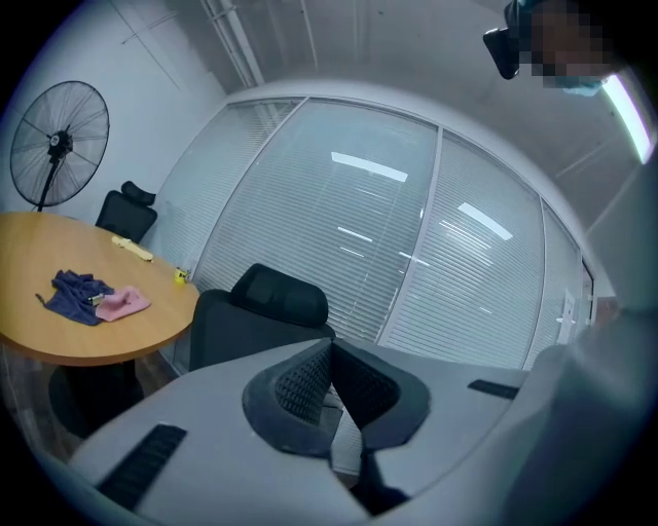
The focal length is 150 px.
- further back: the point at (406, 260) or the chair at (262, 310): The point at (406, 260).
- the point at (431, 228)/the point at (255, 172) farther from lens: The point at (255, 172).
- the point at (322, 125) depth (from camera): 85 centimeters.
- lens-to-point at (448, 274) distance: 62 centimeters.
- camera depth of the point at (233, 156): 87 centimeters.
